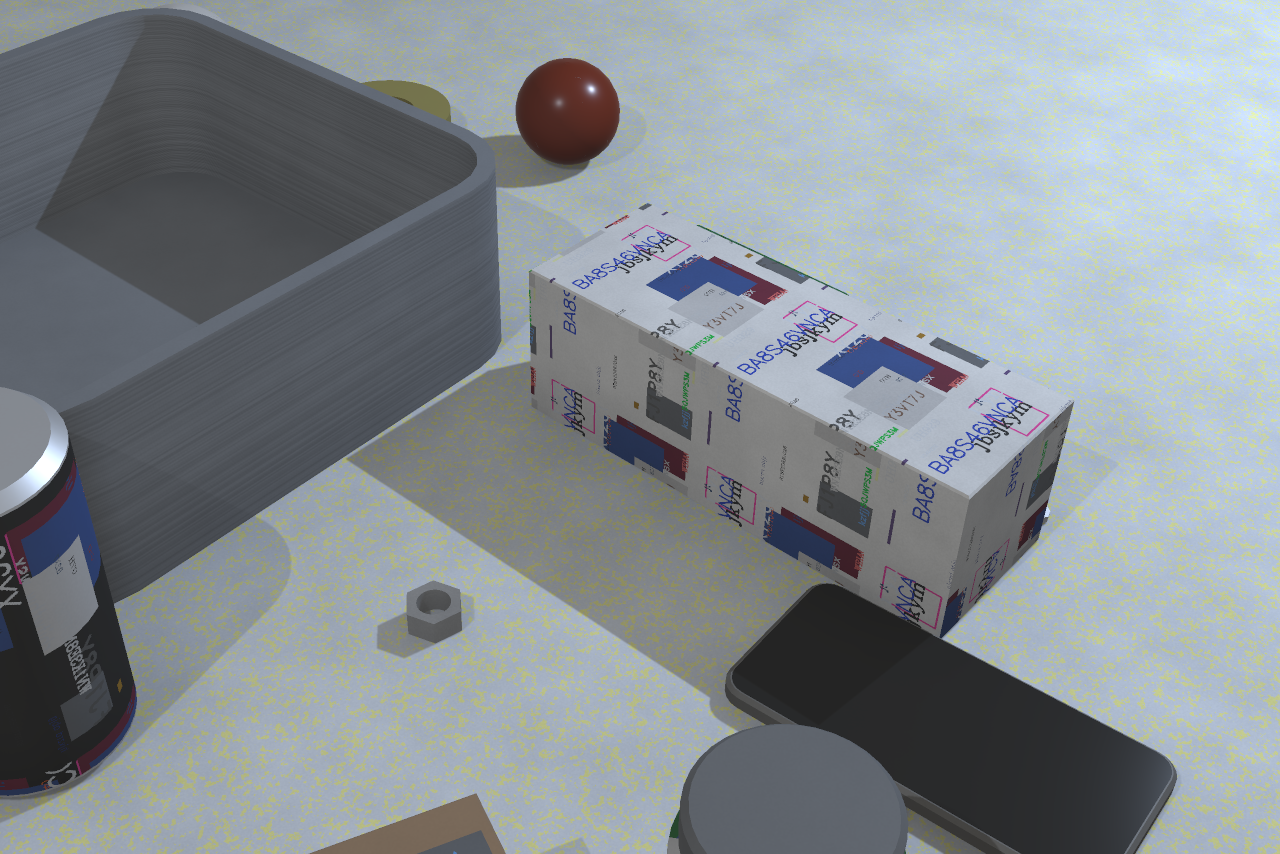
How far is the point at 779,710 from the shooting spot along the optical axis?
1.706 feet

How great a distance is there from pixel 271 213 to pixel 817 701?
15.85 inches

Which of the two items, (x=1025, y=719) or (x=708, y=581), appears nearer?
(x=1025, y=719)

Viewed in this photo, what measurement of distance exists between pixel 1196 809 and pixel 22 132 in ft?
1.93

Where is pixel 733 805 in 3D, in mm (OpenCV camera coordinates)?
(23, 93, 375)

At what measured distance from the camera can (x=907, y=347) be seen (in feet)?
1.90

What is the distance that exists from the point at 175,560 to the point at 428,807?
152mm

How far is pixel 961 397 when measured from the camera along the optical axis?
21.91 inches

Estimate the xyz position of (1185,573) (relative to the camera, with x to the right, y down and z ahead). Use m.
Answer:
(0.210, 0.056, 0.590)

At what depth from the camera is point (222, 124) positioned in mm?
770

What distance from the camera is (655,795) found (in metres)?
0.50

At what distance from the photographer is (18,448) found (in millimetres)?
440

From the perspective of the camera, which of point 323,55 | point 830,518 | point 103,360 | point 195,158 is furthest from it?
point 323,55

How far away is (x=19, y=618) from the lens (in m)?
0.45

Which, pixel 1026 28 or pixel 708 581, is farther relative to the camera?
pixel 1026 28

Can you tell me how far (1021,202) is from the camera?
806 mm

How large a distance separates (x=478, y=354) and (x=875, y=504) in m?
0.21
